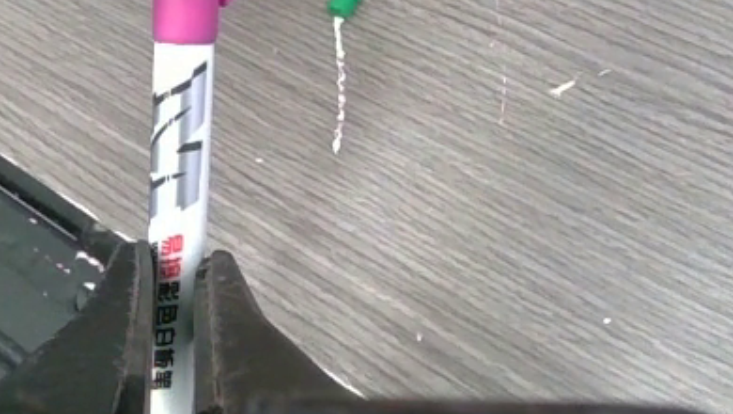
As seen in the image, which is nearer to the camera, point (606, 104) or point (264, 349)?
point (264, 349)

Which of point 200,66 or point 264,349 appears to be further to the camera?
point 200,66

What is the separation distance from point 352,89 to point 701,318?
4.76 inches

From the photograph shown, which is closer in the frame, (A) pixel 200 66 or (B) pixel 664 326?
(A) pixel 200 66

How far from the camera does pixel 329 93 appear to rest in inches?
10.78

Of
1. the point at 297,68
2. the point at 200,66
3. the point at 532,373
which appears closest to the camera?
the point at 200,66

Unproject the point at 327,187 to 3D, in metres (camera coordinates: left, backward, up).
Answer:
(0.014, -0.268, 0.007)

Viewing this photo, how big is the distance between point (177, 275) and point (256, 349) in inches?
1.42

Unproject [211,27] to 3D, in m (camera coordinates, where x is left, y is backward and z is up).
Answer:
(0.025, -0.128, 0.029)

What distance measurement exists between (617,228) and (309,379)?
18.8 cm

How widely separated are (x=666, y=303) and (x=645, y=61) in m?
0.073

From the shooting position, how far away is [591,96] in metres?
0.268

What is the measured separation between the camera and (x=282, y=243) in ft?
0.870

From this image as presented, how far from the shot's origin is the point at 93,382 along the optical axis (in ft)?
0.263

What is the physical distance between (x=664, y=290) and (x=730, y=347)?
2.2 cm

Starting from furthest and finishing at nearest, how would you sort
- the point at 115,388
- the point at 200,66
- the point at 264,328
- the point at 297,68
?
the point at 297,68, the point at 200,66, the point at 264,328, the point at 115,388

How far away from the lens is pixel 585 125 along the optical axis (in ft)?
0.873

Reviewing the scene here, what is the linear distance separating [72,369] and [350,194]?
0.186 metres

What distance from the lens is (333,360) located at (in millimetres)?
257

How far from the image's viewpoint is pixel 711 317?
0.253 m

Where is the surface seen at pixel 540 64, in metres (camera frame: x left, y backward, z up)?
(-0.052, -0.271, 0.045)

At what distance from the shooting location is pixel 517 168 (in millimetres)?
265

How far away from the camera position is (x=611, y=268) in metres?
0.257
